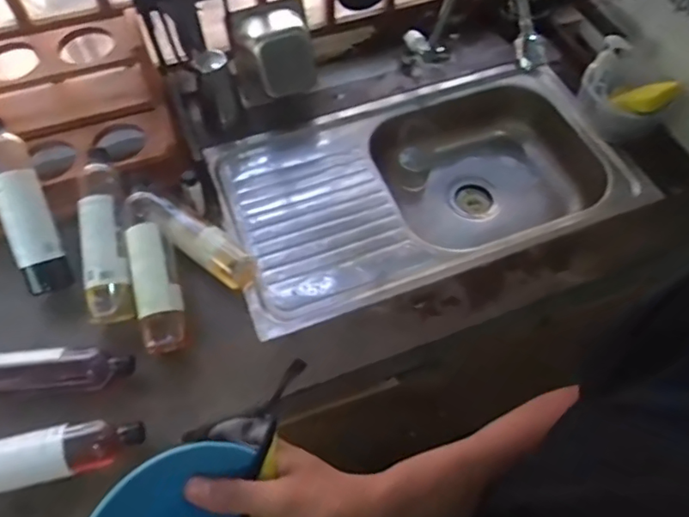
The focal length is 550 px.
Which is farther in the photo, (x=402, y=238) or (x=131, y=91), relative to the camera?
(x=131, y=91)

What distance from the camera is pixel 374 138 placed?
1125 mm

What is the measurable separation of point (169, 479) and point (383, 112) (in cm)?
93.3

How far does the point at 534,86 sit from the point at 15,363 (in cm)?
108.3

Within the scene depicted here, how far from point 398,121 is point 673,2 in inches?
21.07

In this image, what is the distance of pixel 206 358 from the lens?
2.719 feet

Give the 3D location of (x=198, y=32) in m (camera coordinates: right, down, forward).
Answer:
(-0.266, -0.411, 0.995)

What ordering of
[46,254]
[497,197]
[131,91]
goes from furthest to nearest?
[497,197], [131,91], [46,254]

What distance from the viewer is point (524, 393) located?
1.029 meters

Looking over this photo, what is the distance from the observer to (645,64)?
100.4 centimetres

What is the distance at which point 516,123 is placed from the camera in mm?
1204

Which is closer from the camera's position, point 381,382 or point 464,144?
point 381,382

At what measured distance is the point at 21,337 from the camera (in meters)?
0.882

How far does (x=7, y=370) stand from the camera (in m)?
0.762

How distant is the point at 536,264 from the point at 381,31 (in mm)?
613

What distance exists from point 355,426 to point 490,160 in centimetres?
66.6

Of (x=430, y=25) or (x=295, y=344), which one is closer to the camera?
(x=295, y=344)

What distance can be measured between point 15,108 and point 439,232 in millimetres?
862

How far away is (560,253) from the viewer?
0.945 meters

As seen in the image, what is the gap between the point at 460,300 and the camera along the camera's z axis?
88.0 cm

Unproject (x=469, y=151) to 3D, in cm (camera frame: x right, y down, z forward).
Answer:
(28.7, -24.6, 125.9)

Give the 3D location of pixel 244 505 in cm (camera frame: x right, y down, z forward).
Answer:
(-6.5, 16.2, 35.8)

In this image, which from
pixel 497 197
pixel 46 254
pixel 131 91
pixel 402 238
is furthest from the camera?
pixel 497 197
